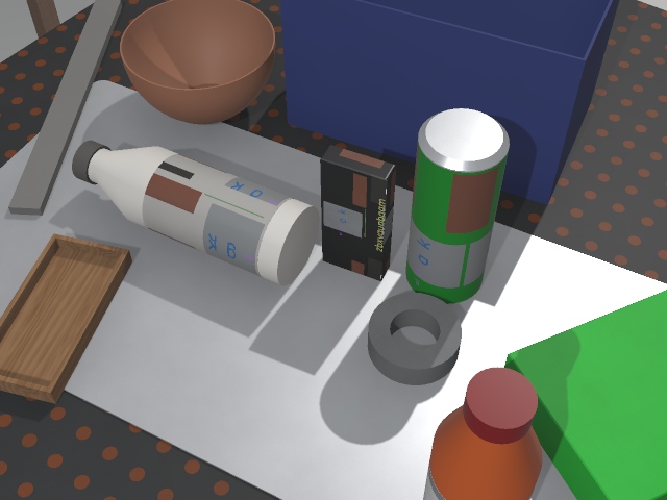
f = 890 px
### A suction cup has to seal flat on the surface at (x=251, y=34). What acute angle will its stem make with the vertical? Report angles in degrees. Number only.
71

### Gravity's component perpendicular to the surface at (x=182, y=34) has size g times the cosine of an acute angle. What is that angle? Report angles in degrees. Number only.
65

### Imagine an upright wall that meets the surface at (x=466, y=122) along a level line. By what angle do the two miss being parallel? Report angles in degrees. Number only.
90

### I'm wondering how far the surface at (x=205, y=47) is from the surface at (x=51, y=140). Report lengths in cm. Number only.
15.0

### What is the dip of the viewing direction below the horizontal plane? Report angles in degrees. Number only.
50

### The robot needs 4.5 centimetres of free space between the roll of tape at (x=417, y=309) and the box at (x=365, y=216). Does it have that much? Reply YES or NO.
NO

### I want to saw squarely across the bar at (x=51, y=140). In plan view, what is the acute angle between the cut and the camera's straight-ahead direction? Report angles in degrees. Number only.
86

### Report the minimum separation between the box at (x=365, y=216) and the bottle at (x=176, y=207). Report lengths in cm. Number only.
0.8

